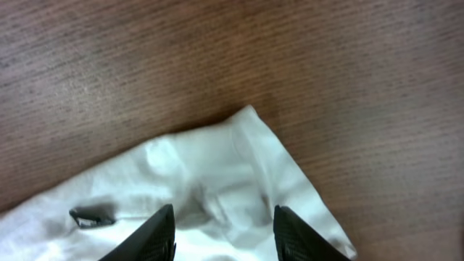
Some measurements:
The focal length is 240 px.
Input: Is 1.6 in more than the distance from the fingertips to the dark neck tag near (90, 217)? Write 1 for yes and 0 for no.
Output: 0
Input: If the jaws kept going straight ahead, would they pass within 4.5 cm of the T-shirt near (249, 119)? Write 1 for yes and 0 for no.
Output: 1
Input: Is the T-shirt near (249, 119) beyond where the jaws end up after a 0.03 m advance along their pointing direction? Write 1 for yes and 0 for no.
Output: 0
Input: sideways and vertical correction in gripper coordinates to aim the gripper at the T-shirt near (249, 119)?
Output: 0.3 in to the right, then 1.3 in up
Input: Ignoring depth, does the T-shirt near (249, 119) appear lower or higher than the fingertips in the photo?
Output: higher
